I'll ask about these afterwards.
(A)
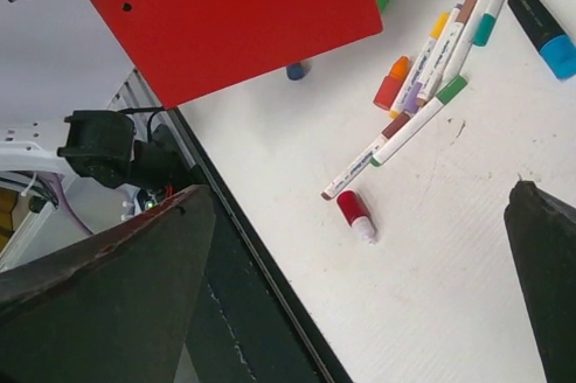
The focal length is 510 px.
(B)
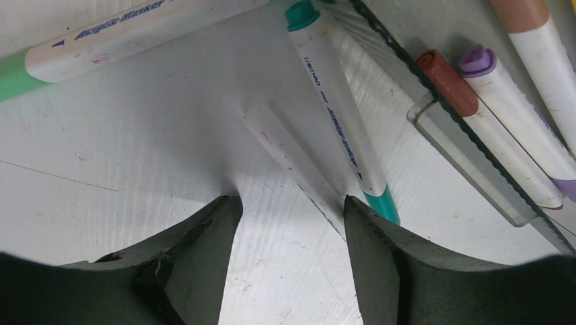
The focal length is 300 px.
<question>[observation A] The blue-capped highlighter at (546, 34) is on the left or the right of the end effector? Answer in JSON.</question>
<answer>{"result": "right"}</answer>
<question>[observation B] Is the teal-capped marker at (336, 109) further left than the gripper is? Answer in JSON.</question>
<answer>{"result": false}</answer>
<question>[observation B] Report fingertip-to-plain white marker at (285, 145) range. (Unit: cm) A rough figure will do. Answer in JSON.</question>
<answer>{"result_cm": 3}</answer>
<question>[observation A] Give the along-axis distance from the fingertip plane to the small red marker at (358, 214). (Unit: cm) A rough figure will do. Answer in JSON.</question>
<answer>{"result_cm": 17}</answer>
